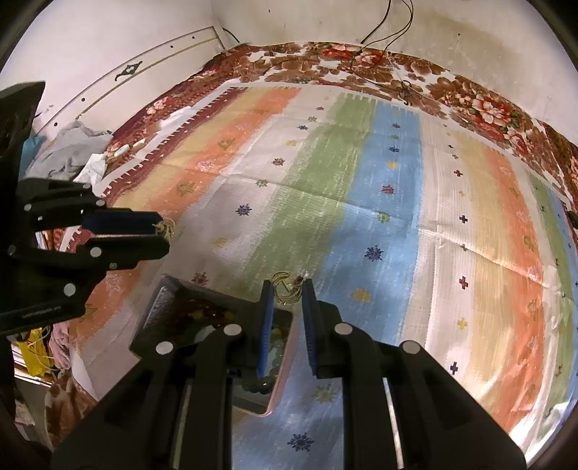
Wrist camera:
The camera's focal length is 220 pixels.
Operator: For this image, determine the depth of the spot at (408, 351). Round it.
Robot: Close to 6 cm.
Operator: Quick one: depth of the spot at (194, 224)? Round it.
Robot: Roughly 31 cm from the viewpoint.
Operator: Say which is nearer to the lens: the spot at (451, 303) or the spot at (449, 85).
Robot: The spot at (451, 303) is closest.
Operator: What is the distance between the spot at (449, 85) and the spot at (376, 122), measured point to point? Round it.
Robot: 50 cm or so.
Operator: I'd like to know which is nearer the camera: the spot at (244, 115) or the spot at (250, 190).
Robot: Should be the spot at (250, 190).
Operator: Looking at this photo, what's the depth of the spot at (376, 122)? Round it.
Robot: Around 44 cm.
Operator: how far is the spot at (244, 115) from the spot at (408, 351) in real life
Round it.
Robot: roughly 57 cm
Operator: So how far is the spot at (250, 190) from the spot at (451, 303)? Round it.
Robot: That's roughly 34 cm.
